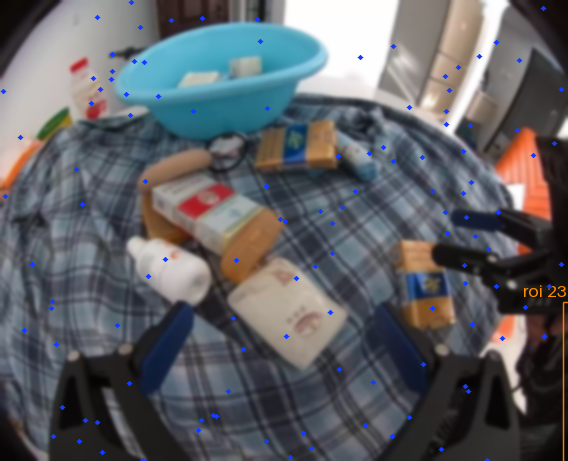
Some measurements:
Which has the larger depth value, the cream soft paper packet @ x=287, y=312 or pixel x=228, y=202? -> pixel x=228, y=202
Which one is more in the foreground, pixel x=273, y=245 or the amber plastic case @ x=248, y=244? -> the amber plastic case @ x=248, y=244
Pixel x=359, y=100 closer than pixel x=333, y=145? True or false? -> false
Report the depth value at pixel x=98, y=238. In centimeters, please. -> 16.7 cm
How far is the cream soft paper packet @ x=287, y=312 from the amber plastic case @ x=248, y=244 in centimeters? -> 5.4 cm
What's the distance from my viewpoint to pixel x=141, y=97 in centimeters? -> 14.9 cm
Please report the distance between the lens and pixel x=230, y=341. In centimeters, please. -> 13.7 cm
